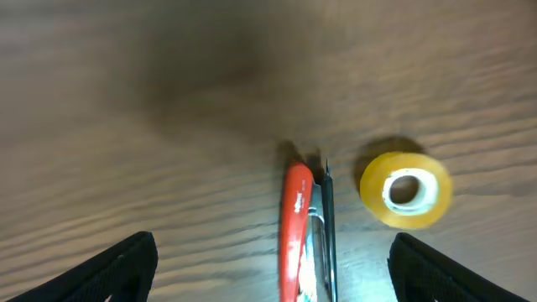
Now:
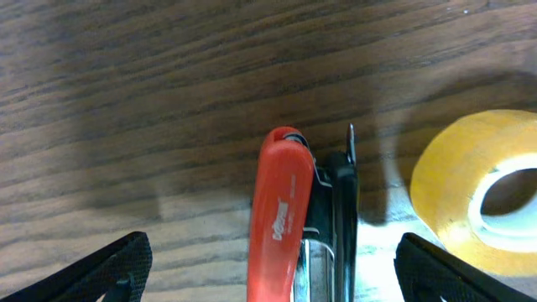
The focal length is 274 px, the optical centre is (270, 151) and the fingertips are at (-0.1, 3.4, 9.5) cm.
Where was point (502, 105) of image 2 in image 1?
[395, 149]
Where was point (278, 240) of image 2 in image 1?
[297, 212]
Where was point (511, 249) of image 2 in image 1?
[409, 215]
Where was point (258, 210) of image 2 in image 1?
[287, 198]
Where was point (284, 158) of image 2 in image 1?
[298, 172]
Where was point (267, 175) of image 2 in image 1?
[289, 179]
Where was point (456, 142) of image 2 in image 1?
[376, 165]
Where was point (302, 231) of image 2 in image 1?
[308, 208]
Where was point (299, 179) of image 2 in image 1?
[306, 181]
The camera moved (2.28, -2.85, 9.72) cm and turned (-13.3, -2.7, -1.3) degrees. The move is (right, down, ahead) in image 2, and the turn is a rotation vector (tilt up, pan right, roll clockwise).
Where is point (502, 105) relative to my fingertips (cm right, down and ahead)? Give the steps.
Same point in image 1: (395, 149)
Lens distortion: small
Corrected for the turn = (395, 149) rotated by (13.3, 2.7, 1.3) degrees = (416, 86)
Shift in x = 416 - 502 = -86 px
Pixels from centre = 416 - 270 = 146 px
Depth = (focal length · move right - pixels from centre · move ahead) / shift = (274 · 2.28 - 146 · 9.72) / (-86) = (624.72 - 1419.12) / (-86) = -794.4 / (-86) = 9.2 cm
Right of the camera = (x - centre x) · depth / focal length = (502 - 270) · 9.2 / 274 = 7.8 cm
Down from the camera = (y - centre y) · depth / focal length = (105 - 151) · 9.2 / 274 = -1.5 cm
From the fingertips = (right, down, depth) - fingertips = (7.8, -1.5, 9.2) - (-0.1, 3.4, 9.5) = (7.9, -4.9, -0.3) cm
Between the fingers? no
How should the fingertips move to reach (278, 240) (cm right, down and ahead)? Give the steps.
Same point in image 1: (297, 212)
Lens distortion: small
Corrected for the turn = (297, 212) rotated by (13.3, 2.7, 1.3) degrees = (309, 148)
Shift in y = 148 - 240 = -92 px
Pixels from centre = 148 - 151 = -3 px
Depth = (focal length · move down - pixels from centre · move ahead) / shift = (274 · (-2.85) - (-3) · 9.72) / (-92) = (-780.9 - (-29.16)) / (-92) = -751.74 / (-92) = 8.2 cm
Right of the camera = (x - centre x) · depth / focal length = (278 - 270) · 8.2 / 274 = 0.2 cm
Down from the camera = (y - centre y) · depth / focal length = (240 - 151) · 8.2 / 274 = 2.7 cm
From the fingertips = (right, down, depth) - fingertips = (0.2, 2.7, 8.2) - (-0.1, 3.4, 9.5) = (0.3, -0.7, -1.3) cm
Between the fingers? maybe
